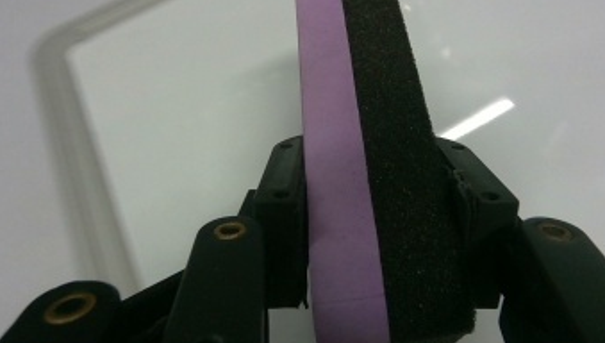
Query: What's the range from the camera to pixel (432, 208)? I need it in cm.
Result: 8.0 centimeters
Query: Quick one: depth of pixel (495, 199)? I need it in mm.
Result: 73 millimeters
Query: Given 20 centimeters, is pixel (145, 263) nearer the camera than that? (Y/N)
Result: Y
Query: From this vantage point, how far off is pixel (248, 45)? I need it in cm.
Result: 17.9 centimeters
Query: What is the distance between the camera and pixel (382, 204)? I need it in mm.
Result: 82 millimeters
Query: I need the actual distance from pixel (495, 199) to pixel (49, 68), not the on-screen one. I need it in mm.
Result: 210 millimeters
